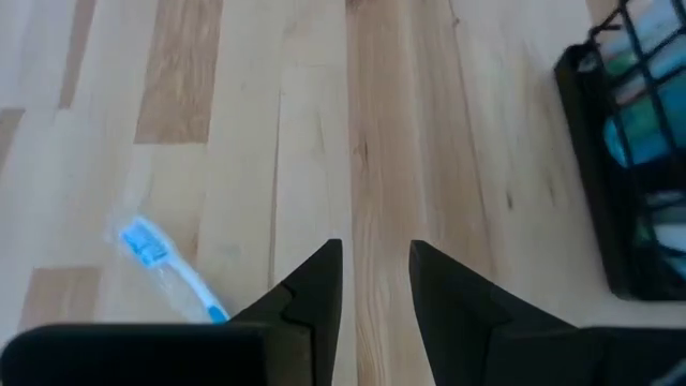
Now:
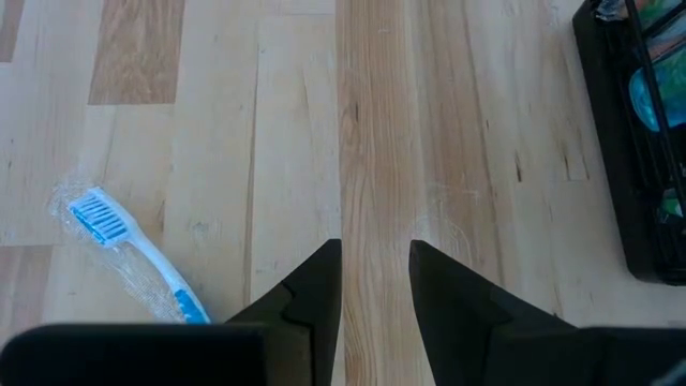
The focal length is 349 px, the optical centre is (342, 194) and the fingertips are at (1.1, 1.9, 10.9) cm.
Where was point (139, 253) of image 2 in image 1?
[178, 273]
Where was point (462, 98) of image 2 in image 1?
[458, 139]
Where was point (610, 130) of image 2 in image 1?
[589, 165]
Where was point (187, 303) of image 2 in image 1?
[218, 317]
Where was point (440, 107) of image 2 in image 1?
[438, 147]
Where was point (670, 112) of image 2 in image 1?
[636, 151]
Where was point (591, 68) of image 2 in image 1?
[571, 112]
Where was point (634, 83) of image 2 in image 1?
[608, 125]
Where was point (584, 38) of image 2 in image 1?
[565, 86]
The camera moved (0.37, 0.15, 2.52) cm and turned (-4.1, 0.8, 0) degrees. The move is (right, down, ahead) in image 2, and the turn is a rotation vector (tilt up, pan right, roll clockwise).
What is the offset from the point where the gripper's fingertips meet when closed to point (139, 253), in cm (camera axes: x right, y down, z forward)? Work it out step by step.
Match in image 1: (178, 273)
Lens distortion: small
Corrected for the turn = (178, 273) rotated by (4.1, -0.8, 0) degrees = (174, 248)
Parallax in x = 174 - 139 = 35 px
Pixels from centre = 174 - 342 = -168 px
Depth = (focal length * move right - pixels from centre * move ahead) / parallax = (349 * 0.37 - (-168) * 2.52) / 35 = (129.13 - (-423.36)) / 35 = 552.49 / 35 = 15.8 cm
Right of the camera = (x - centre x) * depth / focal length = (139 - 342) * 15.8 / 349 = -9.2 cm
Down from the camera = (y - centre y) * depth / focal length = (253 - 194) * 15.8 / 349 = 2.7 cm
Offset = (right, down, depth) - fingertips = (-9.2, 2.7, 15.8) - (1.1, 1.9, 10.9) = (-10.3, 0.8, 4.9) cm
Between the fingers? no
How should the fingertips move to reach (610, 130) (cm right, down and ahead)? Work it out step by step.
Match in image 1: (589, 165)
Lens distortion: small
Corrected for the turn = (589, 165) rotated by (4.1, -0.8, 0) degrees = (584, 140)
Parallax in x = 584 - 610 = -26 px
Pixels from centre = 584 - 342 = 242 px
Depth = (focal length * move right - pixels from centre * move ahead) / parallax = (349 * 0.37 - 242 * 2.52) / (-26) = (129.13 - 609.84) / (-26) = -480.71 / (-26) = 18.5 cm
Right of the camera: about 14.4 cm
Down from the camera: about -3.4 cm
Offset = (right, down, depth) - fingertips = (14.4, -3.4, 18.5) - (1.1, 1.9, 10.9) = (13.3, -5.3, 7.6) cm
Between the fingers? no
